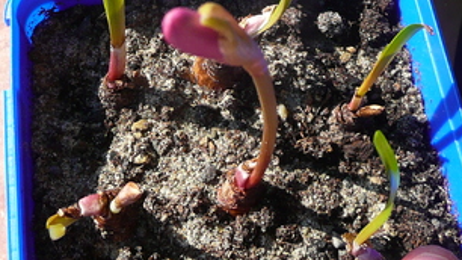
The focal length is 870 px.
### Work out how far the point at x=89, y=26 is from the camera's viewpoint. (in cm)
32.2

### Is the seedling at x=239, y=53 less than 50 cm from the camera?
Yep

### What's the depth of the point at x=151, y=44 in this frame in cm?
32.3

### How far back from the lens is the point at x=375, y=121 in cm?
30.4

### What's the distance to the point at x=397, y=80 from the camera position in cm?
31.2

